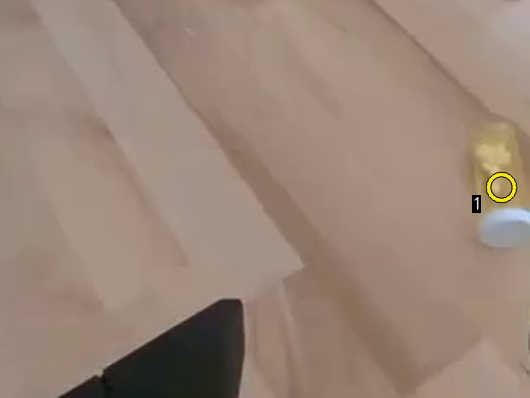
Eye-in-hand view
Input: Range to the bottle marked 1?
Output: 313 millimeters
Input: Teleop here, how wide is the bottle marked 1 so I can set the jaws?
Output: 27 millimeters
